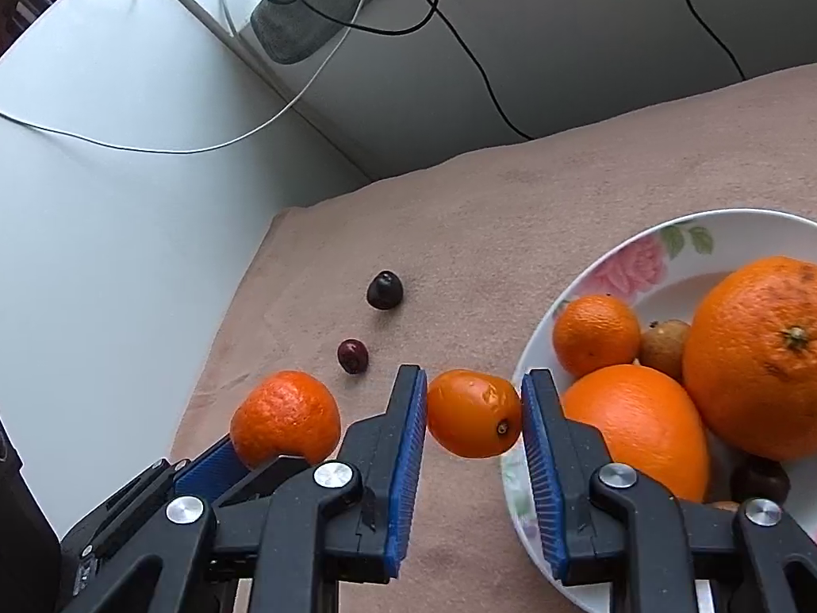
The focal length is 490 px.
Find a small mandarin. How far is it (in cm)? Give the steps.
Position in the image: (596, 335)
Edge pixels: (552, 345), (639, 321)
Apparent size = sqrt((639 - 552)**2 + (345 - 321)**2) = 90 px
Real size ~ 3.8 cm
Depth = focal length * real size / apparent size = 490 * 3.8 / 90 = 20.7 cm
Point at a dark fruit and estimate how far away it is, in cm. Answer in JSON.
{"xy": [759, 478], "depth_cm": 13.9}
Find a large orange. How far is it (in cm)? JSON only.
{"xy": [632, 433], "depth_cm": 13.9}
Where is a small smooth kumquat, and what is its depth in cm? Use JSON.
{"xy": [473, 413], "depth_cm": 11.4}
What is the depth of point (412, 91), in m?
0.528
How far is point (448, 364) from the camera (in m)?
0.290
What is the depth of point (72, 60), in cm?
35.6
